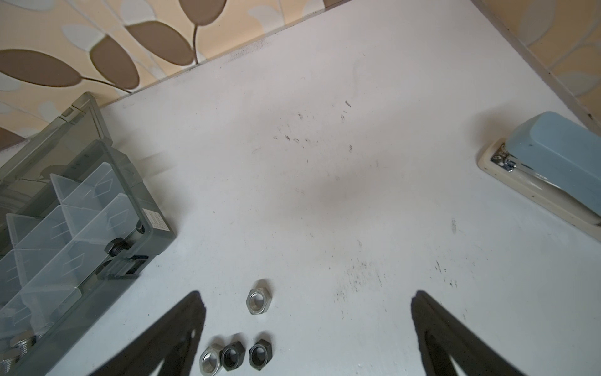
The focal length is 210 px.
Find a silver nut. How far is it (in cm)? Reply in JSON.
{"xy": [258, 297], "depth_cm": 24.3}
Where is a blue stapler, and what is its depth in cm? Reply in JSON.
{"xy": [552, 156], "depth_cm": 17.3}
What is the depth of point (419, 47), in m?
0.311
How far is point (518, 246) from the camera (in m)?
0.207
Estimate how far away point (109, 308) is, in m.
0.277
